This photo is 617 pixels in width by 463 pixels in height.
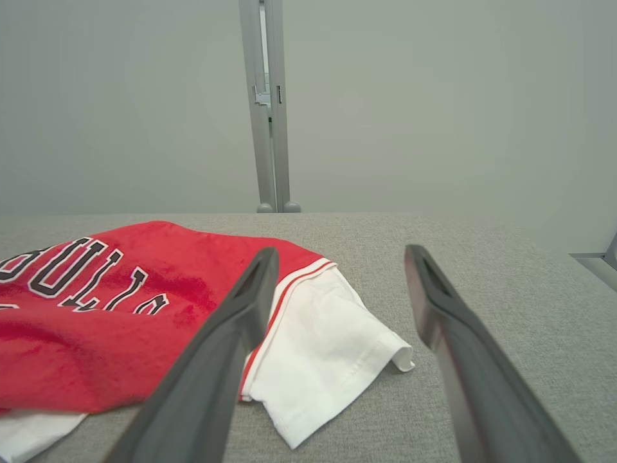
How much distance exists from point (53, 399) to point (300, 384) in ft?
0.490

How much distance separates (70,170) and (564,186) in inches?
46.93

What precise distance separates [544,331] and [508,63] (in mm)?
617

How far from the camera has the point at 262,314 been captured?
8.8cm

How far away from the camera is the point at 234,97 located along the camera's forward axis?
2.189ft

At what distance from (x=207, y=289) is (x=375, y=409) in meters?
0.151

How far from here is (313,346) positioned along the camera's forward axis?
23.0 centimetres

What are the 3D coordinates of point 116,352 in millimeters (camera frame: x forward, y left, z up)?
(204, 120, -75)

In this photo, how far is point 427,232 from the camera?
404mm

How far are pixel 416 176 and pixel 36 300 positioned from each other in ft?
2.345

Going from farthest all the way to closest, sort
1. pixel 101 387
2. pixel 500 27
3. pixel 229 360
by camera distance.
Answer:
1. pixel 500 27
2. pixel 101 387
3. pixel 229 360

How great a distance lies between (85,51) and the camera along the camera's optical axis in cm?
62.5

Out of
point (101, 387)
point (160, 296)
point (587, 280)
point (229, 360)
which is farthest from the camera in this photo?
point (587, 280)

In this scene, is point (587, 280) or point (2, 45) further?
point (2, 45)

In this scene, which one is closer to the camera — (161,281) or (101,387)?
(101,387)

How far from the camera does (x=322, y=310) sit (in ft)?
0.804

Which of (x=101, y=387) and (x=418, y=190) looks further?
(x=418, y=190)

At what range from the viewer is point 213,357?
0.070m

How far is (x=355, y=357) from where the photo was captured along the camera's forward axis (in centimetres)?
21.7

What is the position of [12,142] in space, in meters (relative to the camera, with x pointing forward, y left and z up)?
(0.712, 0.650, 0.196)

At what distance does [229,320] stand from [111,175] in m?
0.810

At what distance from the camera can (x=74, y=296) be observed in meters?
0.271

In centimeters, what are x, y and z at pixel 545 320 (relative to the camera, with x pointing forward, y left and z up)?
(26.6, -21.1, -8.0)
